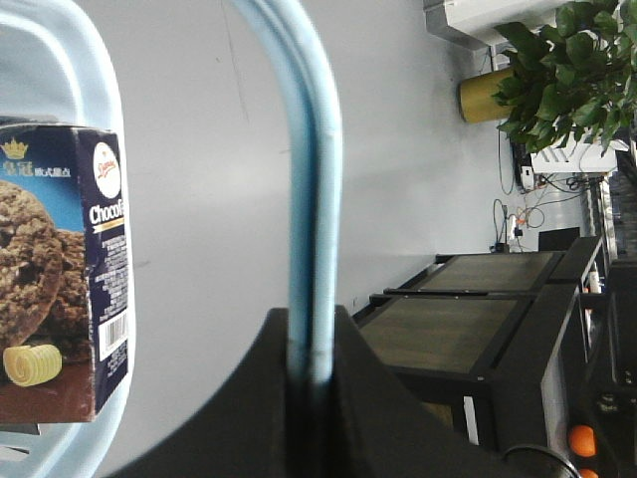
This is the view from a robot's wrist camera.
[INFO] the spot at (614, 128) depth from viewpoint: 2623 millimeters
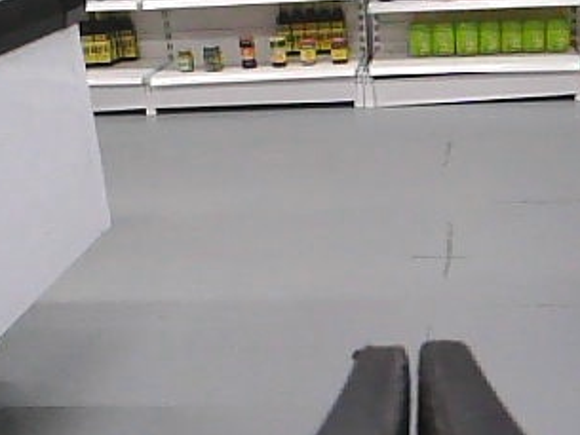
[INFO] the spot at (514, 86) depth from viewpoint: 3844 millimeters
